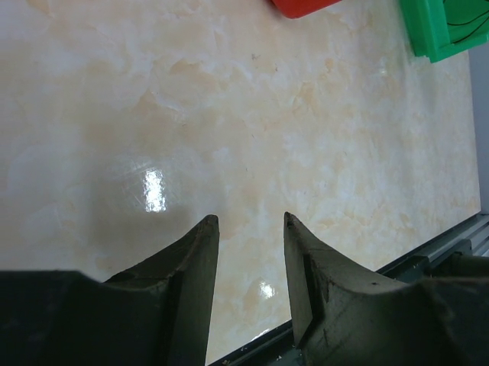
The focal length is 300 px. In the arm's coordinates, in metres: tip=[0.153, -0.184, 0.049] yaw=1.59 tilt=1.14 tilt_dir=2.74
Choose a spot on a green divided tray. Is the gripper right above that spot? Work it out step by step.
Green divided tray: pixel (445, 28)
Going straight down, the gripper lands at: (205, 220)
Error right in the picture ≈ 0.315 m
Error up in the picture ≈ 0.235 m
Picture right, in the arm's axes = (cos(yaw), sin(yaw)) = (cos(1.59), sin(1.59)) = (-0.019, 1.000)
Picture up, in the arm's axes = (-sin(yaw), cos(yaw)) = (-1.000, -0.019)
Move = error right × picture right + error up × picture up = 0.315 × (-0.019, 1.000) + 0.235 × (-1.000, -0.019) = (-0.241, 0.311) m
New position = tip + move = (0.153, -0.184) + (-0.241, 0.311) = (-0.088, 0.127) m
Distance to move = √((-0.241)² + 0.311²) = 0.393 m
Lined up (within 0.02 m)? 0.393 ≥ 0.02, so no
